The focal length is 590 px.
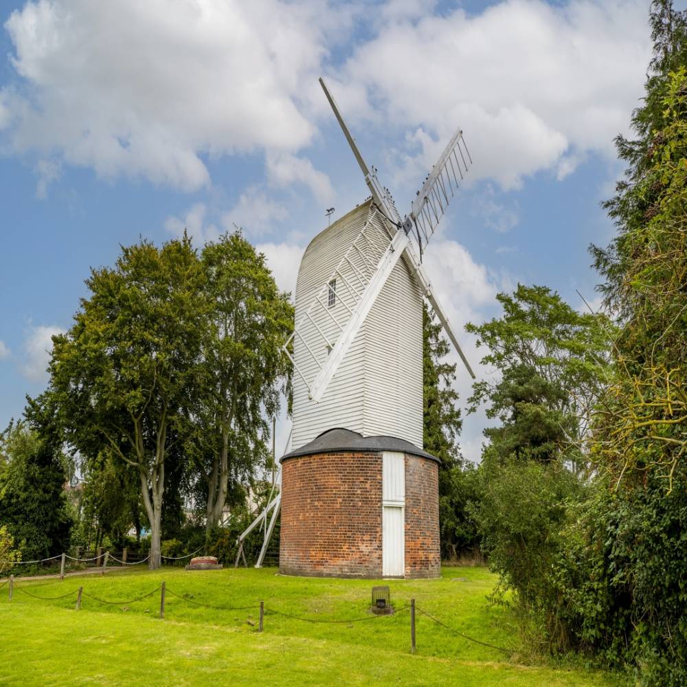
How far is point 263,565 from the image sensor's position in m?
22.3

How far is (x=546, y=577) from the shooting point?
9.32 metres

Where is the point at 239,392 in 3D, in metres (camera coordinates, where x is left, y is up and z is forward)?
(4.90, -2.31, 27.80)

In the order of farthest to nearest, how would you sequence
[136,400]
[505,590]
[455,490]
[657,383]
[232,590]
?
[455,490], [136,400], [232,590], [505,590], [657,383]

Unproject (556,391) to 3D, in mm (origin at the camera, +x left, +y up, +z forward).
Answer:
(-9526, -2170, 26453)

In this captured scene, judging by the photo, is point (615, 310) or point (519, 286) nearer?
point (615, 310)

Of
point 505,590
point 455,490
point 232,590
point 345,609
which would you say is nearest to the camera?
point 505,590

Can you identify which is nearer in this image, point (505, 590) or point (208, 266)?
point (505, 590)

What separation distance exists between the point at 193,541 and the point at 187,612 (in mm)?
12312

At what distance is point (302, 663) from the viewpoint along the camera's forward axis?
9.06 metres

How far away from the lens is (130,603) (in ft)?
48.8

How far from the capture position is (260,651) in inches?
388

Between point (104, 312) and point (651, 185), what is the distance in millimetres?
19766

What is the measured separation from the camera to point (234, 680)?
27.2 feet

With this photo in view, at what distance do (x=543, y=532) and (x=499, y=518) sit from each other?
2.39 ft

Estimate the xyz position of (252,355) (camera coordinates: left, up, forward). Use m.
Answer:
(3.94, -0.52, 25.58)

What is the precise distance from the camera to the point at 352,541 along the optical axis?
1669 cm

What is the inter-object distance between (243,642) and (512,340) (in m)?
20.7

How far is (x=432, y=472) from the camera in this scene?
1884cm

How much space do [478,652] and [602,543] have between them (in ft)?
9.05

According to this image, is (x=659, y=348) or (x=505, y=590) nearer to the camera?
(x=659, y=348)

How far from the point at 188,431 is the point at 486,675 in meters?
18.6

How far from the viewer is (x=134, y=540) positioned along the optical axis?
31344 millimetres
